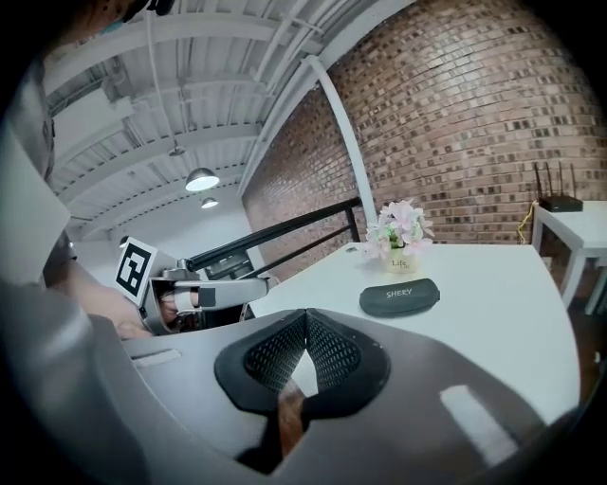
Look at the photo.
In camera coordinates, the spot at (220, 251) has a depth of 0.8 metres.
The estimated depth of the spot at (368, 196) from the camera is 1.1 metres.
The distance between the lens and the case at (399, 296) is 0.2 metres.
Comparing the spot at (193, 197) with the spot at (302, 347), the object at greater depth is the spot at (193, 197).
